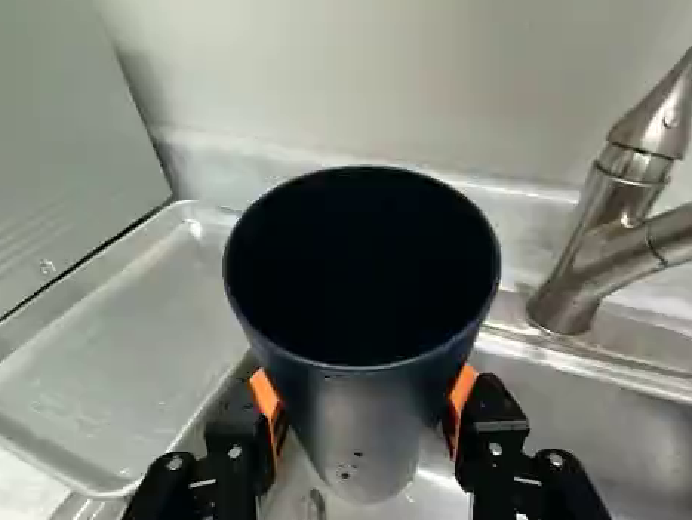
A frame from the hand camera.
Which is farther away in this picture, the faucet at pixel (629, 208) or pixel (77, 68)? Pixel (77, 68).
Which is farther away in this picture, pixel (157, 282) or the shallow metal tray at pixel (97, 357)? Pixel (157, 282).
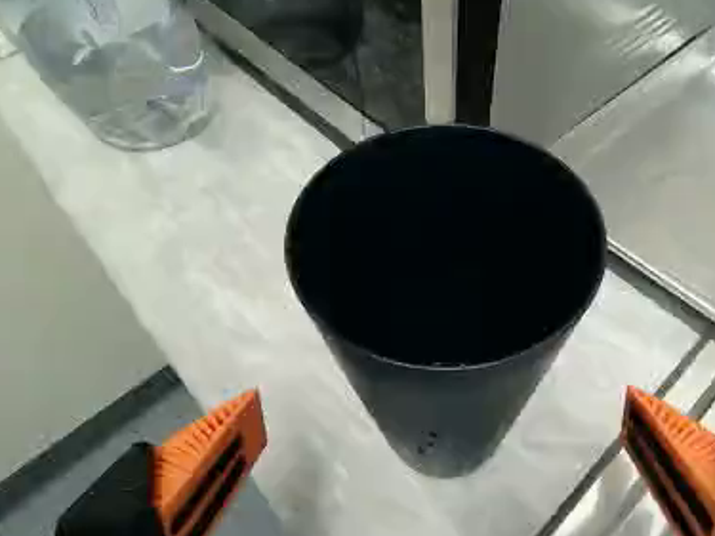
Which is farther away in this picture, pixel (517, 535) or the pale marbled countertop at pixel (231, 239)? The pale marbled countertop at pixel (231, 239).
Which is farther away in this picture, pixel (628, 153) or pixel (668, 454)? Pixel (628, 153).
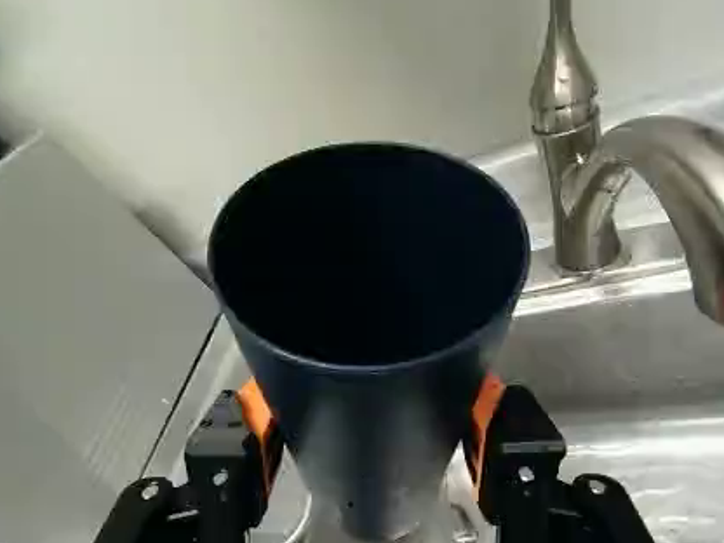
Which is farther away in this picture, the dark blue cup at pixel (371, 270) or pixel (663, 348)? Pixel (663, 348).
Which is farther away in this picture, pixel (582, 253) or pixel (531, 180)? Pixel (531, 180).
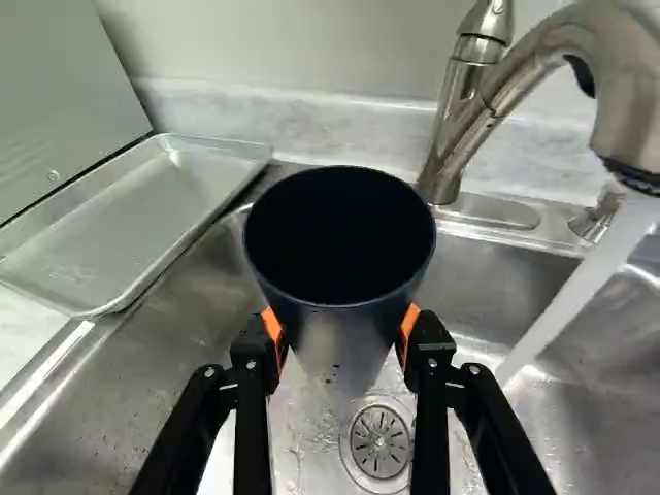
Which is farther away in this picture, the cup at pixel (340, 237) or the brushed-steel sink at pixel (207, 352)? The brushed-steel sink.
